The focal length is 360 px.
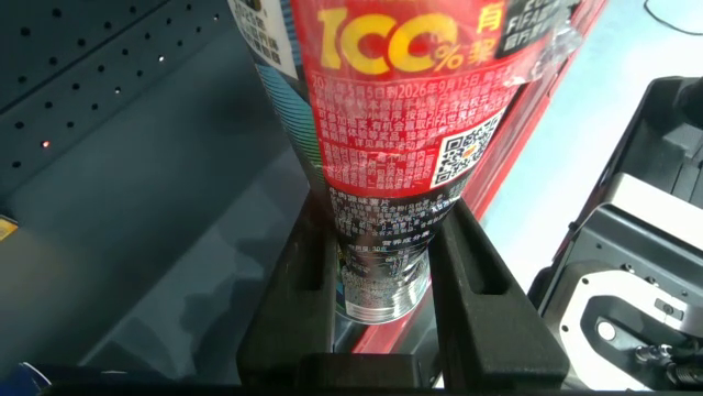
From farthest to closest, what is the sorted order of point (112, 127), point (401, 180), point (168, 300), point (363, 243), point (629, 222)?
point (629, 222) > point (112, 127) > point (168, 300) > point (363, 243) > point (401, 180)

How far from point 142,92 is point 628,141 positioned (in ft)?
1.84

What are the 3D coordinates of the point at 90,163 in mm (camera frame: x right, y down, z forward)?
(-215, -32, 296)

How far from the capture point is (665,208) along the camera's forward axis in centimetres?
39.5

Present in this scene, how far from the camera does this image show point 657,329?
36.0 centimetres

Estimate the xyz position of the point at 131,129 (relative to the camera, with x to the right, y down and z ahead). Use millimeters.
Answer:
(-191, -64, 313)

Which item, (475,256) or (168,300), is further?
(168,300)

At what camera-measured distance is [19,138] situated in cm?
27.3

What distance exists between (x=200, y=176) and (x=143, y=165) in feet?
0.17

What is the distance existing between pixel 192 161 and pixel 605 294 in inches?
16.84

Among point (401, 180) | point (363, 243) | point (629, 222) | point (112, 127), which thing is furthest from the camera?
point (629, 222)

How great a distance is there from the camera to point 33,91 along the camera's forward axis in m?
0.27

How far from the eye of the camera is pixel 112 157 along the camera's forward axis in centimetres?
29.8

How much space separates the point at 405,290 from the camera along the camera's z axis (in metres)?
0.11

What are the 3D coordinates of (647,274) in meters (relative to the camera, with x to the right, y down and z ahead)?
(0.327, 0.079, 0.393)

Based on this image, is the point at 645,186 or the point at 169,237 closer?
the point at 169,237

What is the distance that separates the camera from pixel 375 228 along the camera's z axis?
80mm

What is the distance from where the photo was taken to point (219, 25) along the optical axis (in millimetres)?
372

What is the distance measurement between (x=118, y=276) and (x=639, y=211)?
0.50m

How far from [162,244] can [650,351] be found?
45.5 centimetres

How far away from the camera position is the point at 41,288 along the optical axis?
244mm

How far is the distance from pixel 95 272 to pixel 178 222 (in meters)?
0.06

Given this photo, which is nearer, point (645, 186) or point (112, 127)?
point (112, 127)
